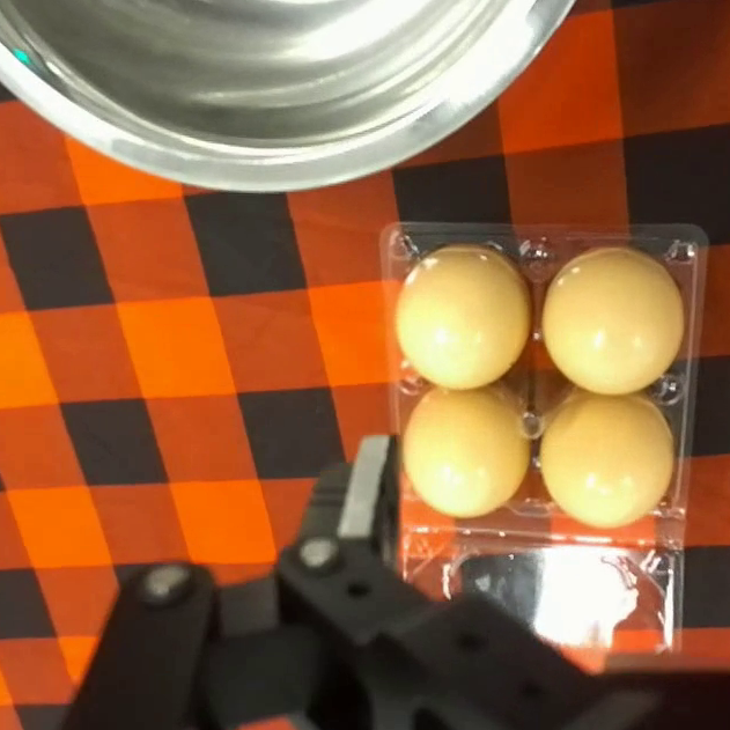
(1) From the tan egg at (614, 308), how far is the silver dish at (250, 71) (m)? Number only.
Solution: 0.134
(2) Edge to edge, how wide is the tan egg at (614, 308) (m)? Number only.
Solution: 0.043
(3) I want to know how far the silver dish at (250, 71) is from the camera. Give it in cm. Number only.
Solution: 26.2
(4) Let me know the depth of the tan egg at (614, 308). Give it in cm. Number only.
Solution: 25.4
